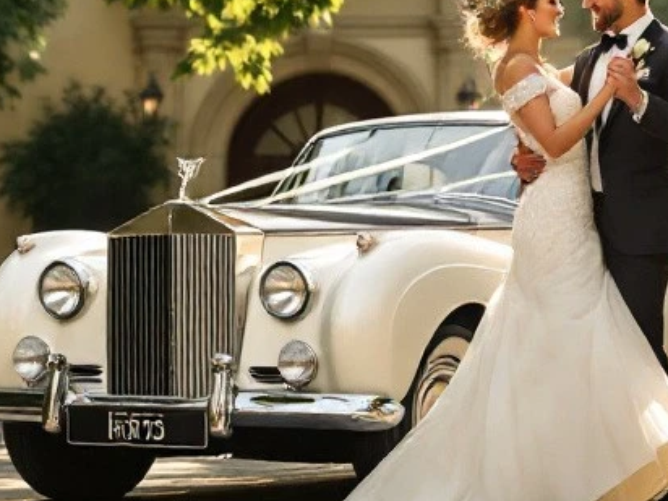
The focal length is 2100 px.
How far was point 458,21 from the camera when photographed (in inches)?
984

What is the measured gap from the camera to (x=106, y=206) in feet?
83.1

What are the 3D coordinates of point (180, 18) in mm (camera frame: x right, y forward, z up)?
(-1909, 26138, 2888)

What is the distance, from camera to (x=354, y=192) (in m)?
9.38

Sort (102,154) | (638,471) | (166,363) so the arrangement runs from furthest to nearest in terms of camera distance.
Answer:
(102,154) → (166,363) → (638,471)

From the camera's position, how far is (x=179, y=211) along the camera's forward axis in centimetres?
818

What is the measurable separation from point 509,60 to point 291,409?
1489 millimetres

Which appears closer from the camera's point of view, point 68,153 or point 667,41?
point 667,41

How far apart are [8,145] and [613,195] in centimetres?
1959

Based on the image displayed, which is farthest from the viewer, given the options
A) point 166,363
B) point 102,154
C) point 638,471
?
point 102,154

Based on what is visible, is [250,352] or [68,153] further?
[68,153]

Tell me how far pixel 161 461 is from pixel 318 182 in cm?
356

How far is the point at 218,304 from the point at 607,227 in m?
1.62

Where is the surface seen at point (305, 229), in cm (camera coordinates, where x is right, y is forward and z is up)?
(-11, 826, 8)

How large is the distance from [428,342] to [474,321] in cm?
37

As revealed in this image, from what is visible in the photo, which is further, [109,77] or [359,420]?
[109,77]

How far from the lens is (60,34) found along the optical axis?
86.0 feet

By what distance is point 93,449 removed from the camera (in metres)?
8.87

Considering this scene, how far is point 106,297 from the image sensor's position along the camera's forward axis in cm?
829

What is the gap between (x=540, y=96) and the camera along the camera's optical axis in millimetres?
7297

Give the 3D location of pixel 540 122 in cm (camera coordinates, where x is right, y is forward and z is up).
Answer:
(72, 729, 44)

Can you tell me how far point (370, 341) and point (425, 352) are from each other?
31cm

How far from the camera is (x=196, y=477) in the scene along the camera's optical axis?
1089 centimetres
